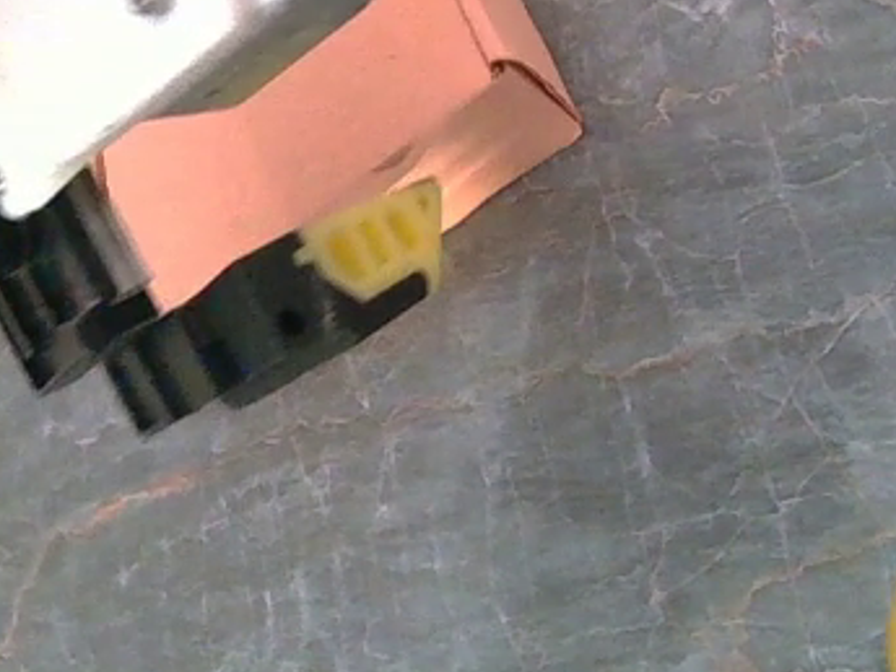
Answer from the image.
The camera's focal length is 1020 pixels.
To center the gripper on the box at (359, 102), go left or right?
left
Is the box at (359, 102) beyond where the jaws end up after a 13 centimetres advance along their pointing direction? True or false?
true
